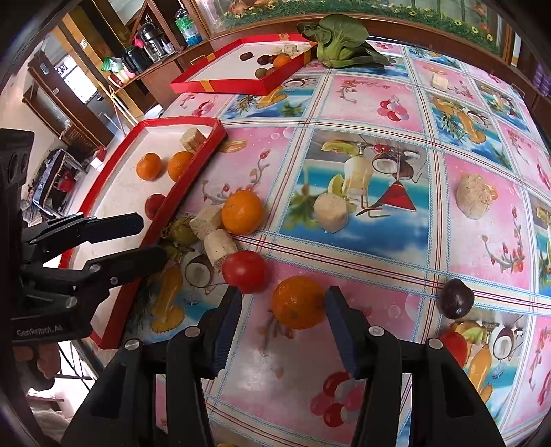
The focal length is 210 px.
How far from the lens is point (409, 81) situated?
22.1cm

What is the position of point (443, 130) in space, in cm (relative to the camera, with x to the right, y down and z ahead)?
(19.5, -12.8, 17.4)

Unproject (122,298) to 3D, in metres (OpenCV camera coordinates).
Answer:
(-0.156, 0.062, 0.159)

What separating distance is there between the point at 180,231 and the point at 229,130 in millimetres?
155

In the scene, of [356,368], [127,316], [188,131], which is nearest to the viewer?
[356,368]

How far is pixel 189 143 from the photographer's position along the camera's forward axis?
0.665 ft

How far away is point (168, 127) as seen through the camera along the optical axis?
0.871 feet

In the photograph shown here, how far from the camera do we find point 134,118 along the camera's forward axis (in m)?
1.443

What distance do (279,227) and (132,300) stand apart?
169 mm

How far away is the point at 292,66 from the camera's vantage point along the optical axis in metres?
0.266

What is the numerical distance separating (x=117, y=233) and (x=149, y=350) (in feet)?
0.401

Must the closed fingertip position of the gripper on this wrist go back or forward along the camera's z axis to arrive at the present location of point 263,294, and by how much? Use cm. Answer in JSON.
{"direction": "forward", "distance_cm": 2.9}

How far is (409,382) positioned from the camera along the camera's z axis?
0.343 ft

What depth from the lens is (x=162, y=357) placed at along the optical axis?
6.3 centimetres

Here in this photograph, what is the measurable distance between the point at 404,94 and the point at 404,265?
24.8 cm

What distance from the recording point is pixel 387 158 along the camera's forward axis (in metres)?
0.177

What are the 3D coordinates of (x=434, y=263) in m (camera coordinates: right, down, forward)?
(0.120, 0.021, 0.133)

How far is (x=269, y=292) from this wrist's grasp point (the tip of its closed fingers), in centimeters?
3.0

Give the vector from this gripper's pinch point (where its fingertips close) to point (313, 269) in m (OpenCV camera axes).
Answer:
(0.023, -0.012, 0.027)

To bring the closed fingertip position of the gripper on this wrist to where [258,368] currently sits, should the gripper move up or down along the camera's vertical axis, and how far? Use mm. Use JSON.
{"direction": "down", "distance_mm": 62}

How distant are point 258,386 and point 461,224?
8.51 inches

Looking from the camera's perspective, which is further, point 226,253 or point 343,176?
point 343,176

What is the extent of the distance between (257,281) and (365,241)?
0.285 ft

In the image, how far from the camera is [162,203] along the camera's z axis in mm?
183

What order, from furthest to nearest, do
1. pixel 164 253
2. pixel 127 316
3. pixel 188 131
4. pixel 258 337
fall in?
pixel 188 131 → pixel 127 316 → pixel 258 337 → pixel 164 253

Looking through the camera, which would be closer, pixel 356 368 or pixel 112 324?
pixel 356 368

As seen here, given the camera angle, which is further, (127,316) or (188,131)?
(188,131)
